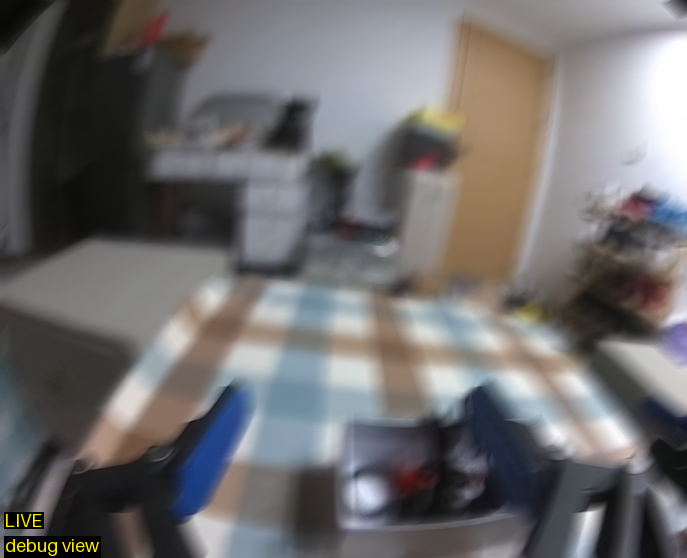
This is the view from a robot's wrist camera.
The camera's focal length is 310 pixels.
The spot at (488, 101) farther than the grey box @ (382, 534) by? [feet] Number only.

5.7

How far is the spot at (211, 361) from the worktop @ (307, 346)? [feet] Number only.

0.4

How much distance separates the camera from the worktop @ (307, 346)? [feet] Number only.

1.4

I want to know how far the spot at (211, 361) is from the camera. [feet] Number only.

1.1

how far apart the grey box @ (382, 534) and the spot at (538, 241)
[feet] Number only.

8.5

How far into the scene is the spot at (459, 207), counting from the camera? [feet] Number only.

7.1

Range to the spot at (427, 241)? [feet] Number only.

5.6

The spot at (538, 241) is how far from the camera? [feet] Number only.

7.0

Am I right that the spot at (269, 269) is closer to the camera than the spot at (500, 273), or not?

Yes

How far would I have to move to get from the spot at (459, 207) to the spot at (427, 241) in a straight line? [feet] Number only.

2.3

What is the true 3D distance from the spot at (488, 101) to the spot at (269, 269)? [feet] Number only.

6.5

